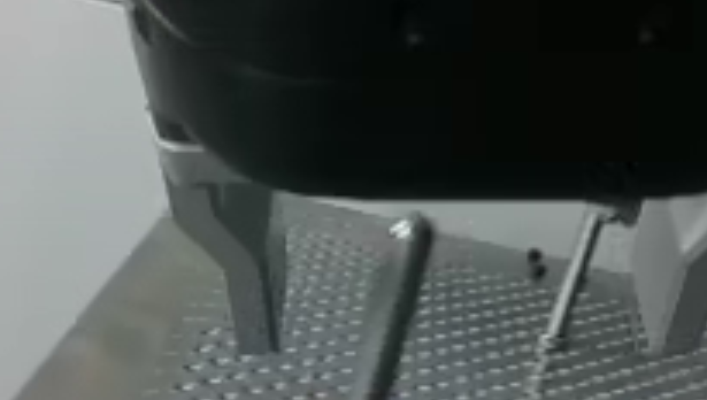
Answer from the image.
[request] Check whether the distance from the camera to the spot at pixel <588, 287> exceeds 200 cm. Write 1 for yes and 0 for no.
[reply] 0
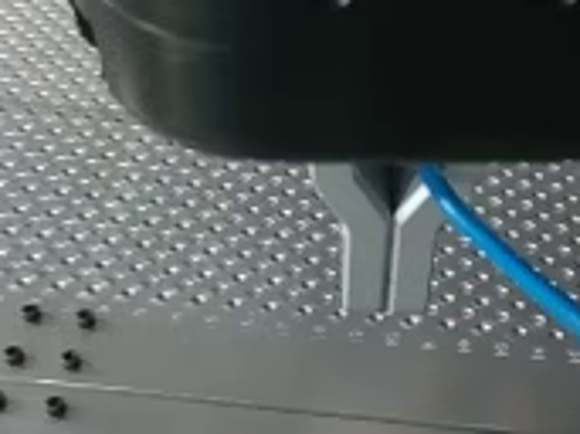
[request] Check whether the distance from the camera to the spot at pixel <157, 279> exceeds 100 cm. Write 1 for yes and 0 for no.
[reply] 0
